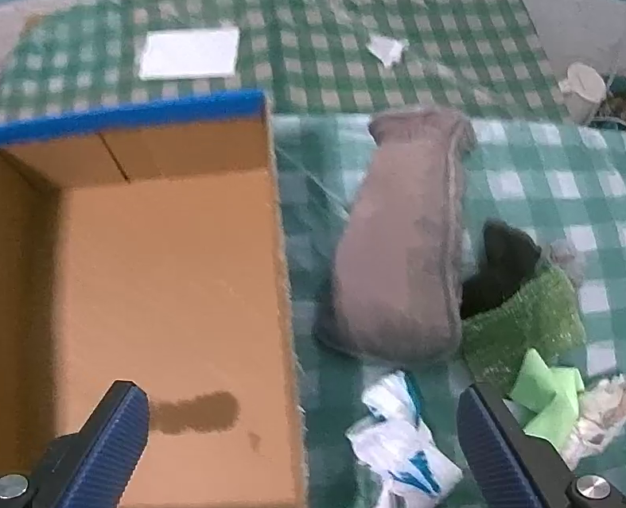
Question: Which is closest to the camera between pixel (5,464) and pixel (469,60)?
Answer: Pixel (5,464).

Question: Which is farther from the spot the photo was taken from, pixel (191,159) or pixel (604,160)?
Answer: Pixel (604,160).

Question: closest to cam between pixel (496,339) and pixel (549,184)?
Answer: Pixel (496,339).

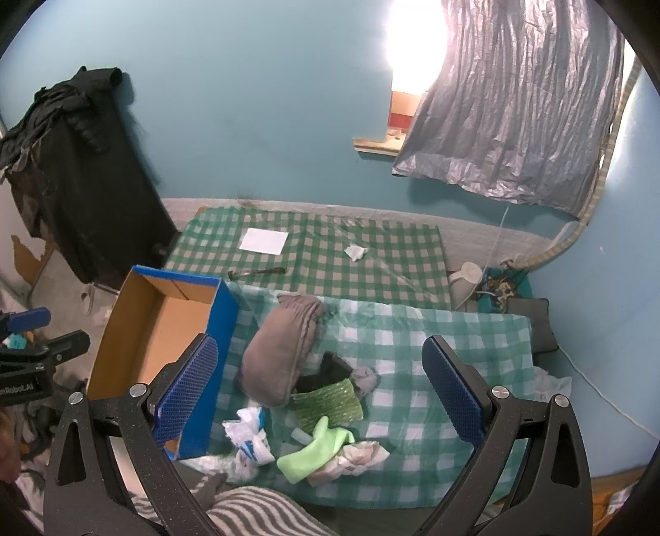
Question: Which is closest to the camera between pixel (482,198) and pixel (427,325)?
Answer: Pixel (427,325).

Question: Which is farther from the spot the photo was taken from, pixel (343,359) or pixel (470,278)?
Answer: Pixel (470,278).

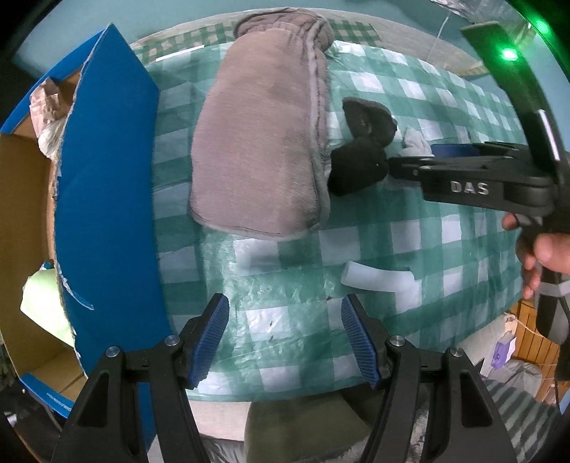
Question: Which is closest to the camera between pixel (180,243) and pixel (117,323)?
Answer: Pixel (117,323).

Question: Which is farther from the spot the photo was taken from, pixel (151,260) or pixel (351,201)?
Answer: Pixel (351,201).

